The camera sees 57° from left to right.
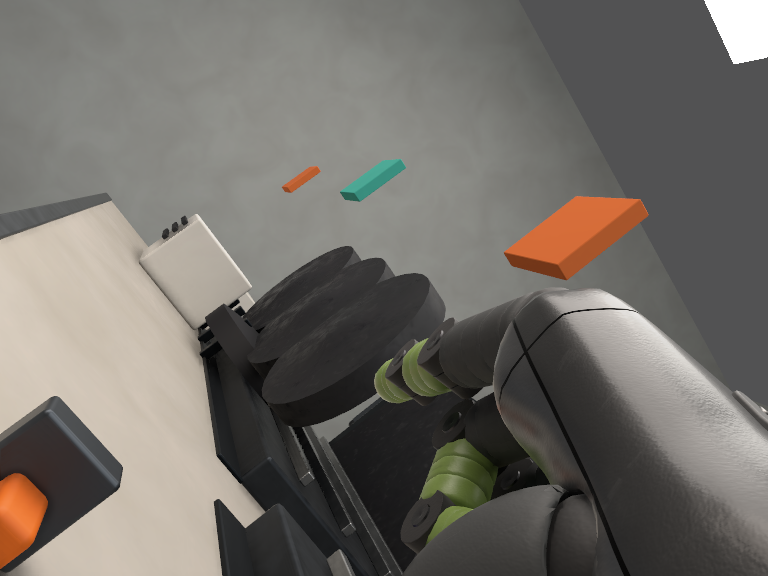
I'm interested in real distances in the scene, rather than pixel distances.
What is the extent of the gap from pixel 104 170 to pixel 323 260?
9.579 ft

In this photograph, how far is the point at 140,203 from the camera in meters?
4.833

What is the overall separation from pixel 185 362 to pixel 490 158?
410.6 cm

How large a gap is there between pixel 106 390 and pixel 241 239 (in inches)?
161.76

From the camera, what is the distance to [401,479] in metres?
2.335

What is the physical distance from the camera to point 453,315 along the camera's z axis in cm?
561.8

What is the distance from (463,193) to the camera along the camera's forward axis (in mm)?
5487

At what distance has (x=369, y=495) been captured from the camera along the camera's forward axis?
2.367 m

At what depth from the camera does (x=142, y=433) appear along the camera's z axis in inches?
41.16

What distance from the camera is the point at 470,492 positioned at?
0.167 metres

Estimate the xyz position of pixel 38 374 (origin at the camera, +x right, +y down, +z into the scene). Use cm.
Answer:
(-40.8, 10.2, 83.0)

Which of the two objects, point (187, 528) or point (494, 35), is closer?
point (187, 528)

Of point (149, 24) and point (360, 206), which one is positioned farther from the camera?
point (360, 206)

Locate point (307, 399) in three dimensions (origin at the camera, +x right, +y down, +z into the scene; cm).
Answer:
(-16.1, 23.5, 148.3)

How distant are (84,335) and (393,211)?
14.138ft

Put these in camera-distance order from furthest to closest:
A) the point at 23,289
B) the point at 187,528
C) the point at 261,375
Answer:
the point at 261,375 → the point at 23,289 → the point at 187,528

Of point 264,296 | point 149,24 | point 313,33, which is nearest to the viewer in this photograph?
point 264,296

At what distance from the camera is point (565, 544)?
9.2 centimetres

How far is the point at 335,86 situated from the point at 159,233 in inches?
64.33

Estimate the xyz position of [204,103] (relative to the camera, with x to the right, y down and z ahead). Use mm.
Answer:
(-1239, -1274, 4854)

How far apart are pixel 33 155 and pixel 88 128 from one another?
15.33 inches

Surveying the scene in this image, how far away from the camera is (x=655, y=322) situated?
6.171 meters

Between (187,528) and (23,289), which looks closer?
(187,528)
